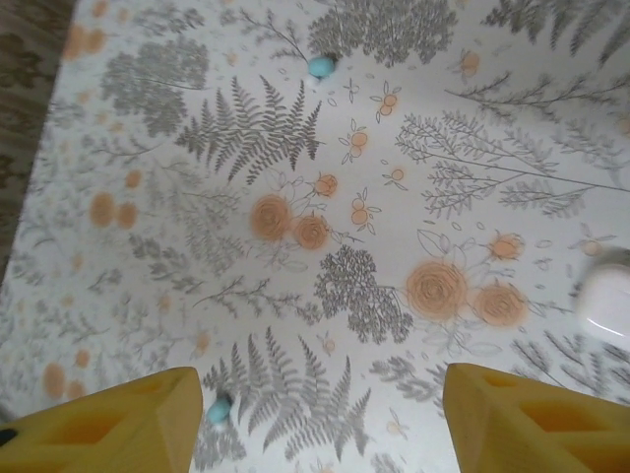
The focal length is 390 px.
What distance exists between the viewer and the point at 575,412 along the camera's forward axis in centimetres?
6.9

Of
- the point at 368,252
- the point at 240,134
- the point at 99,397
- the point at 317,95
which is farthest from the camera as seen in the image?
the point at 240,134

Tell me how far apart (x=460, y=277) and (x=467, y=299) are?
0.015 meters

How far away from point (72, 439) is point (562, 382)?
26.4cm

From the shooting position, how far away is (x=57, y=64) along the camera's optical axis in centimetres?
53.4

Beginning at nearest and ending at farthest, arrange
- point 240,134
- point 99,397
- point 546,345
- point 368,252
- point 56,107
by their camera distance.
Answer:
point 99,397, point 546,345, point 368,252, point 240,134, point 56,107

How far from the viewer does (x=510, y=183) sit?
257mm

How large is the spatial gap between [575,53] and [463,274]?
0.526 ft

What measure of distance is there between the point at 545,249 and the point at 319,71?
0.215 m

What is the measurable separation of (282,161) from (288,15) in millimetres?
132

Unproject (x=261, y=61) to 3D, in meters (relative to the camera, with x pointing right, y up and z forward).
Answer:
(-0.051, 0.158, 0.348)

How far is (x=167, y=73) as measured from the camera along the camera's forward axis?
0.395m

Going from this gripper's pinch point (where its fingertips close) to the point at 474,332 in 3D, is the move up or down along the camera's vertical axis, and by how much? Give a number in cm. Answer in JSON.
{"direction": "down", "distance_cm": 2.9}

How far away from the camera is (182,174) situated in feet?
1.233

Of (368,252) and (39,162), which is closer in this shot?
(368,252)

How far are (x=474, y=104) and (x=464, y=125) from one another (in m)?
0.016

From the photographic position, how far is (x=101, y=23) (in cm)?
44.6

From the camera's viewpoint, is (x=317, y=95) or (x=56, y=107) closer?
(x=317, y=95)

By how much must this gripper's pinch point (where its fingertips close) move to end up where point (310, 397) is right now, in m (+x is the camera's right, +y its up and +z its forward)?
(-0.007, -0.092, 0.210)

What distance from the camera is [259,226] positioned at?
335 millimetres

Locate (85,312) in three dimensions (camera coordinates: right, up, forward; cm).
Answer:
(-25.6, -8.4, 41.9)

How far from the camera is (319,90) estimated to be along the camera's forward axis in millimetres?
321

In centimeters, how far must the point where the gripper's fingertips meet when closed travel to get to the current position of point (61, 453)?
5.4

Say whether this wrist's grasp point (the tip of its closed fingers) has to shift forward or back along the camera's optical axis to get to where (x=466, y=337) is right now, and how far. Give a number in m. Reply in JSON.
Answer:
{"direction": "forward", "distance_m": 0.167}

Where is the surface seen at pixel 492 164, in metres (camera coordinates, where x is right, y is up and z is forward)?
(0.120, 0.049, 0.262)

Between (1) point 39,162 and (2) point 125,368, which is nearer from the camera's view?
(2) point 125,368

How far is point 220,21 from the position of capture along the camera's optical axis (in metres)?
0.372
